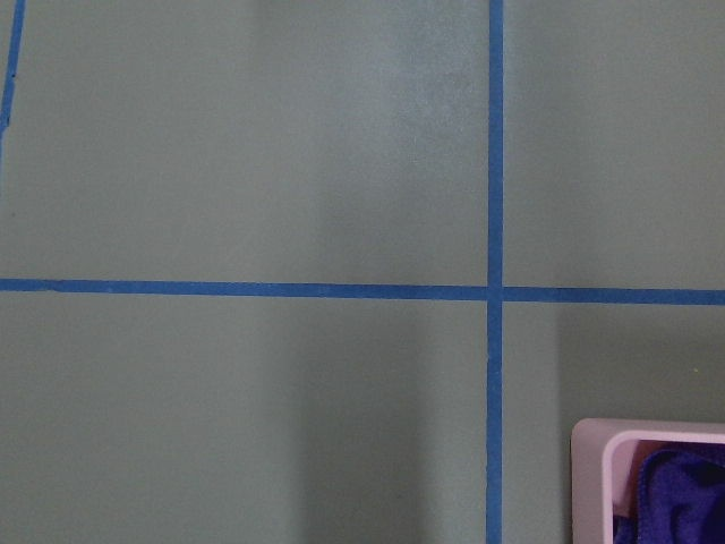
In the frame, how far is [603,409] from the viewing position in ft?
1.119

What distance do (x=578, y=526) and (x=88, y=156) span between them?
1.436ft

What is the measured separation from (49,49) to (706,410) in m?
0.566

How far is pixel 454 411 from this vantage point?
355 millimetres

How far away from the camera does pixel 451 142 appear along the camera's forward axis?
378mm

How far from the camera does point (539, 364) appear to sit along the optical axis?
0.351 m

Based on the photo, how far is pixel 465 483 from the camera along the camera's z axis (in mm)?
349

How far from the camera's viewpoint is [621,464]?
332 millimetres

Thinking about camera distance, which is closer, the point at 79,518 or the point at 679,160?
the point at 679,160

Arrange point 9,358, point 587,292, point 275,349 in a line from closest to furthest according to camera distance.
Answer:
point 587,292
point 275,349
point 9,358

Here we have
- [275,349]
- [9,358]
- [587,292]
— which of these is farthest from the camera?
[9,358]

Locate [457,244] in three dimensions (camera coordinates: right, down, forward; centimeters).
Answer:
(6.6, -1.8, 36.9)

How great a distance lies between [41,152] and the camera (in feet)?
1.403

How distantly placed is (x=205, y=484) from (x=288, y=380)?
9.5 cm

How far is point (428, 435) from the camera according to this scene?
356 mm

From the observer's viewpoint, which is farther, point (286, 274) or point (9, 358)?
point (9, 358)

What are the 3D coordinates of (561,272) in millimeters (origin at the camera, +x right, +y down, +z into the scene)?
(134, 2, 356)

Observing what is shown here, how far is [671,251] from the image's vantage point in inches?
13.66

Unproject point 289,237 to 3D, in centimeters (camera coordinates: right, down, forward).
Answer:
(-5.5, -2.4, 38.7)

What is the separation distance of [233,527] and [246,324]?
0.465ft

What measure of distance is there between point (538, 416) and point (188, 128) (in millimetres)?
333

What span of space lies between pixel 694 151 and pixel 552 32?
0.129 m

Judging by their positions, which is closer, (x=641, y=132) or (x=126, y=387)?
(x=641, y=132)
